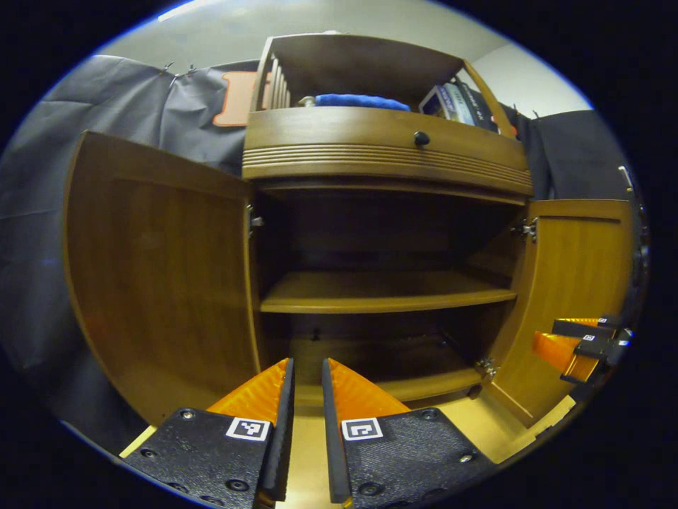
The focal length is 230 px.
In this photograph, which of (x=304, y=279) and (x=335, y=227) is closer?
(x=304, y=279)

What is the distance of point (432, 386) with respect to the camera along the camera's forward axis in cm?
44.3

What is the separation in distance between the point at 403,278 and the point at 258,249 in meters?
0.366

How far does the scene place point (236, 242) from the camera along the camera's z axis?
0.955 feet

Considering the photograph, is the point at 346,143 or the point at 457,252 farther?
the point at 457,252

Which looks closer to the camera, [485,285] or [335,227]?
[485,285]

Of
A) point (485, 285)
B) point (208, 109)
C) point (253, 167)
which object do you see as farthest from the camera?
point (208, 109)

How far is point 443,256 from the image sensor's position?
0.688 meters

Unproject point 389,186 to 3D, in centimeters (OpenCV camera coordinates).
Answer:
(7.8, -11.4, 32.1)

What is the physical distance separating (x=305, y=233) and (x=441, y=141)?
45.8 cm

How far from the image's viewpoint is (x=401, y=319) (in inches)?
29.56

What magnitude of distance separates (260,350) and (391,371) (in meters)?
0.372

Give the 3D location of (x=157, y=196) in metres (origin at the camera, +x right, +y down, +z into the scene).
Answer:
(-0.143, -0.054, 0.133)

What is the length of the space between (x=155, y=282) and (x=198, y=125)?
2.514ft

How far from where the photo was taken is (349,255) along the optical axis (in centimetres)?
67.0

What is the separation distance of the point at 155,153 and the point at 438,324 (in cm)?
91.2

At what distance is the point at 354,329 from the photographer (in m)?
0.755

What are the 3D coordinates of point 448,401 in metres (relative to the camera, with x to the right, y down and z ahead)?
(0.332, 0.468, 0.462)

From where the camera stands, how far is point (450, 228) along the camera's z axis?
66.3 cm

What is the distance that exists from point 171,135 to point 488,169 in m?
0.881

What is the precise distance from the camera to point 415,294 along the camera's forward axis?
42.1 cm

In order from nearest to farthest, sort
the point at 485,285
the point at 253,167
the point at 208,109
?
the point at 253,167
the point at 485,285
the point at 208,109

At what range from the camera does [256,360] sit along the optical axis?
1.161 feet
